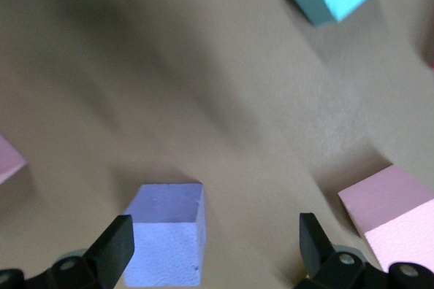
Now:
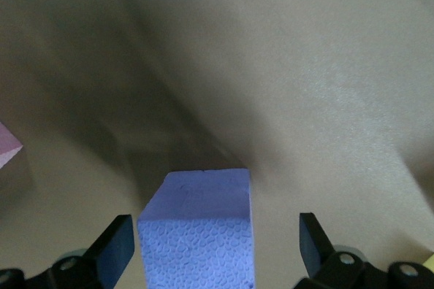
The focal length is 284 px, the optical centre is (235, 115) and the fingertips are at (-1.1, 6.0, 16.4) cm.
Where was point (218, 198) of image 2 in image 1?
[175, 208]
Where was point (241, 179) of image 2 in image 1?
[195, 192]
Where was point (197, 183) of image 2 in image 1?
[162, 194]
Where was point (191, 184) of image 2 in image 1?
[158, 195]
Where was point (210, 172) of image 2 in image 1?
[173, 186]
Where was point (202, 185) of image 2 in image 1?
[166, 196]
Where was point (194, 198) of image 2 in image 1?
[159, 207]
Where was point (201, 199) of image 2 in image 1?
[164, 207]
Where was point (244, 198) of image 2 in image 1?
[193, 208]
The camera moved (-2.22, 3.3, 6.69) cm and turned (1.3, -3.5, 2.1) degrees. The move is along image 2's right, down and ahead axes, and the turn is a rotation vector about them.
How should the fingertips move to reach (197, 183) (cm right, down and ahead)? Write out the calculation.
Same point in image 1: (162, 194)
Lens distortion: small
Corrected for the turn = (162, 194) rotated by (-1.3, 3.5, -2.1) degrees = (183, 202)
Disparity in y = 202 - 183 = 19 px
Pixels from centre = 202 - 115 = 87 px
Depth = (focal length * move down - pixels from centre * move ahead) / disparity = (284 * 3.3 - 87 * 6.69) / 19 = (937.2 - 582.03) / 19 = 355.17 / 19 = 18.7 cm
Right of the camera = (x - centre x) * depth / focal length = (197 - 235) * 18.7 / 284 = -2.5 cm
Down from the camera = (y - centre y) * depth / focal length = (183 - 115) * 18.7 / 284 = 4.5 cm
Offset = (right, down, depth) - fingertips = (-2.5, 4.5, 18.7) - (-1.1, 6.0, 16.4) = (-1.4, -1.5, 2.3) cm
Between the fingers? no
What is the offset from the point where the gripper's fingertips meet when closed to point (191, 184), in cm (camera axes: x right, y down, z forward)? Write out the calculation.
Same point in image 1: (158, 195)
Lens distortion: small
Corrected for the turn = (158, 195) rotated by (-1.3, 3.5, -2.1) degrees = (179, 203)
Disparity in y = 203 - 184 = 19 px
Pixels from centre = 203 - 115 = 88 px
Depth = (focal length * move down - pixels from centre * move ahead) / disparity = (284 * 3.3 - 88 * 6.69) / 19 = (937.2 - 588.72) / 19 = 348.48 / 19 = 18.3 cm
Right of the camera = (x - centre x) * depth / focal length = (191 - 235) * 18.3 / 284 = -2.8 cm
Down from the camera = (y - centre y) * depth / focal length = (184 - 115) * 18.3 / 284 = 4.4 cm
Offset = (right, down, depth) - fingertips = (-2.8, 4.4, 18.3) - (-1.1, 6.0, 16.4) = (-1.7, -1.6, 1.9) cm
Between the fingers? no
